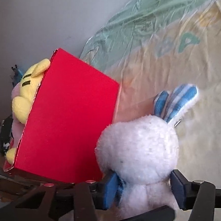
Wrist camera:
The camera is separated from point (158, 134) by 0.123 m.
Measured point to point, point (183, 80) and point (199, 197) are 0.164 m apart.
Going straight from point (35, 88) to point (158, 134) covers 0.196 m.
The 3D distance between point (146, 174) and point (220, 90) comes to 0.110 m.
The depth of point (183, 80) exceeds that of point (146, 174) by 0.092 m.
